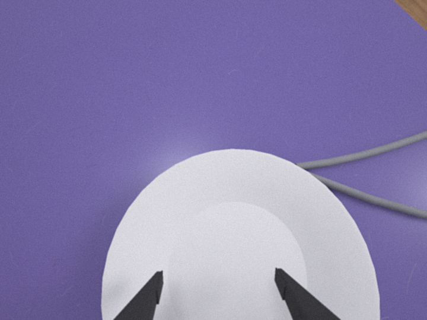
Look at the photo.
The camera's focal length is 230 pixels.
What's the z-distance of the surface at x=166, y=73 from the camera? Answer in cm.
23.0 centimetres.
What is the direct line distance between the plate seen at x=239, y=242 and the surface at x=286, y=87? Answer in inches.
6.1 inches.
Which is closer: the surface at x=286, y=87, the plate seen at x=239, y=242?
The plate seen at x=239, y=242.
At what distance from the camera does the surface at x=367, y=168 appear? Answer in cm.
19.5 centimetres.
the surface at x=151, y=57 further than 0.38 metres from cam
Nope.
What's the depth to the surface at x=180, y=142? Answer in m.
0.202 metres.
